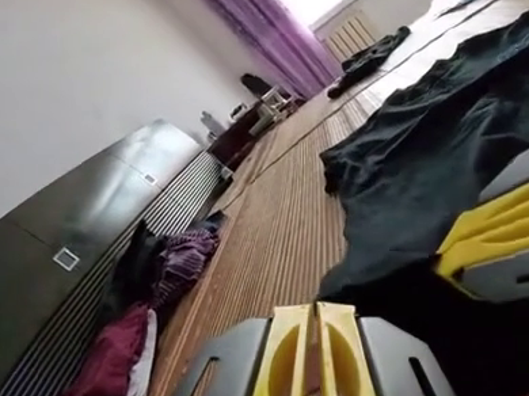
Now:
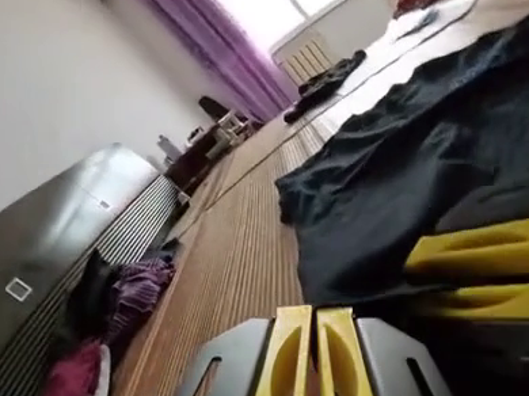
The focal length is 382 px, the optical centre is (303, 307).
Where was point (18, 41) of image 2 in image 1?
[59, 21]
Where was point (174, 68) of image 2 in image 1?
[216, 46]
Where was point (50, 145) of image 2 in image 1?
[94, 121]
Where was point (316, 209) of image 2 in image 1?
[361, 179]
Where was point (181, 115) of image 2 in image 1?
[224, 92]
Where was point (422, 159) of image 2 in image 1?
[465, 132]
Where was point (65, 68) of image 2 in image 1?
[108, 46]
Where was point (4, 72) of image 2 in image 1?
[47, 51]
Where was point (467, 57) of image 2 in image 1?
[510, 34]
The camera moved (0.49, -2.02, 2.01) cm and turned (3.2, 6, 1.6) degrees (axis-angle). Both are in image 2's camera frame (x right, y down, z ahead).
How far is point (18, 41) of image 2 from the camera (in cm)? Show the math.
Match in image 1: (59, 21)
Lens distortion: too large to triangulate
Depth: about 169.5 cm
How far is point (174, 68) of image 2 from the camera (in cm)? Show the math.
Match in image 1: (216, 46)
Lens distortion: too large to triangulate
Depth: about 377.6 cm
